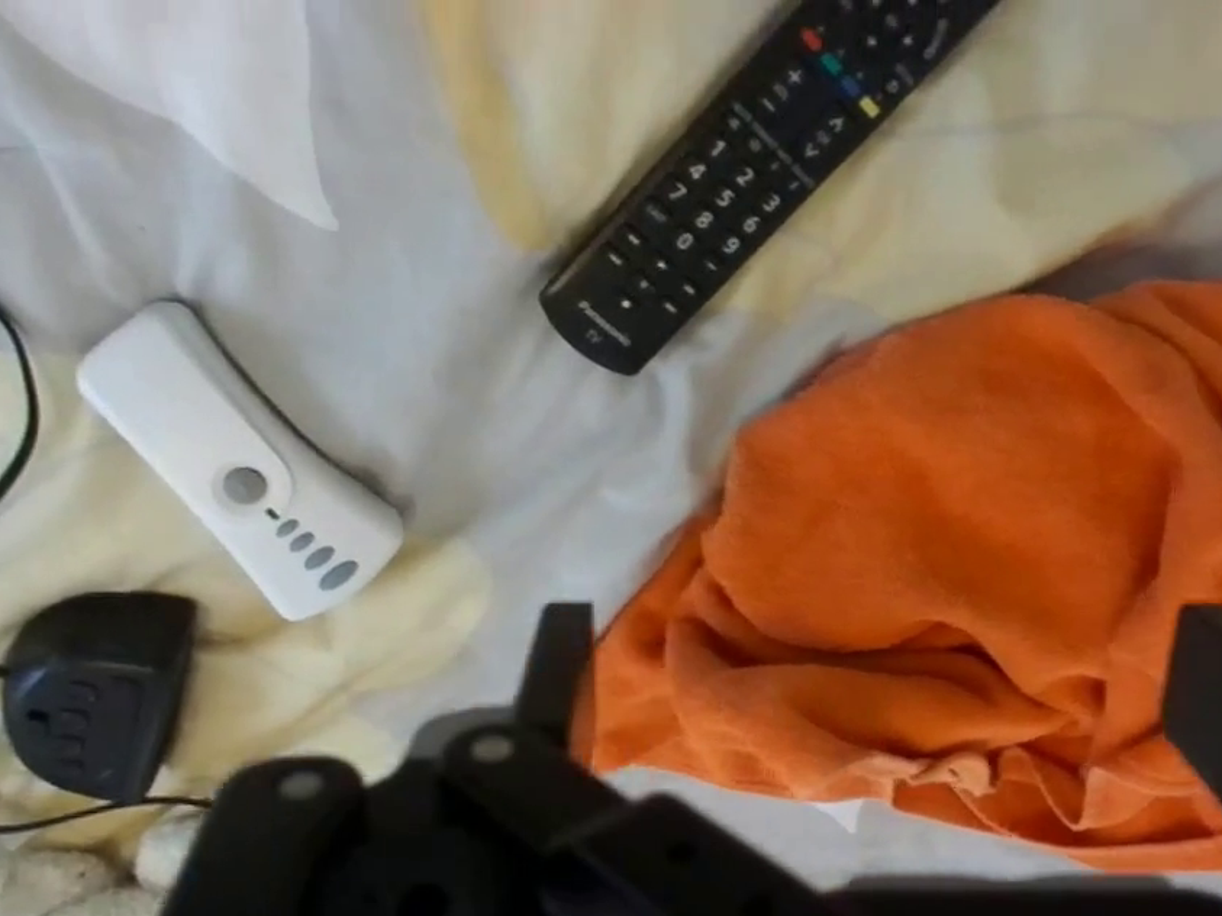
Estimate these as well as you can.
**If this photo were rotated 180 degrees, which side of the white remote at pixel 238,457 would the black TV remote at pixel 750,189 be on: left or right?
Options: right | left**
left

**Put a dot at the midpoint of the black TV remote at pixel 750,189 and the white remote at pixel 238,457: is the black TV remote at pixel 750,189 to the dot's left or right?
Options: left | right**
right

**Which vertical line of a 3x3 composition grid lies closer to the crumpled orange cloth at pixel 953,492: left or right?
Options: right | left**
right

